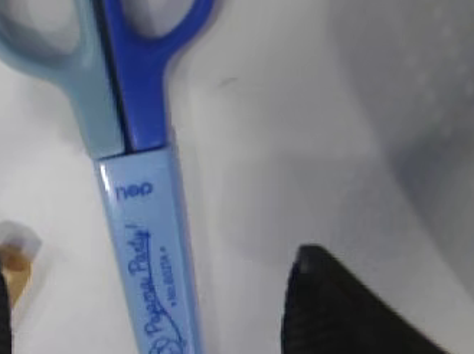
required fingertip move to reach the blue scissors at pixel (111, 78) ... left: 0.6 cm / up: 1.7 cm / forward: 4.7 cm
